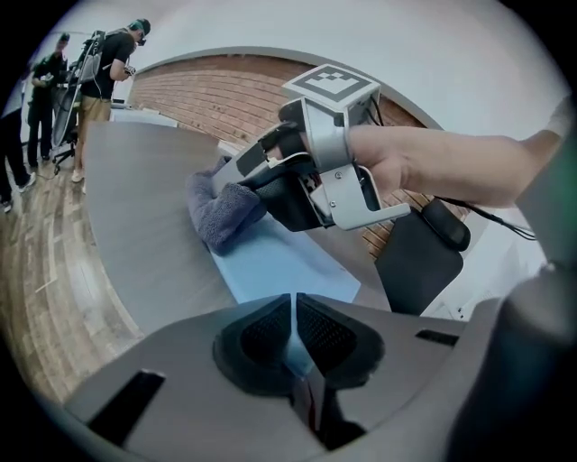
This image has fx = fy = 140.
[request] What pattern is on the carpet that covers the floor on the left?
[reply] It's not carpet; it's a wood-look floor.
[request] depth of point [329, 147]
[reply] Its depth is about 101mm.
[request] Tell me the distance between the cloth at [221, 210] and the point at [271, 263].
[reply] The distance is about 77mm.
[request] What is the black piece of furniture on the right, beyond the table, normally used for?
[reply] Sitting on
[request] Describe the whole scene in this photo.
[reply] A hand-held gripper with a black-and-white marker on top is holding a fluffy cloth at a grey table, where a flat light blue item also lies. Another gripper's dark jaws are at the bottom of the view. People stand in the background on the left, and there is a brick wall behind the table.
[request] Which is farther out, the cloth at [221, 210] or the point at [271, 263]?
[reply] The point at [271, 263] lies farther out.
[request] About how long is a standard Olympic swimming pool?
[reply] An Olympic swimming pool is 50 metres long.
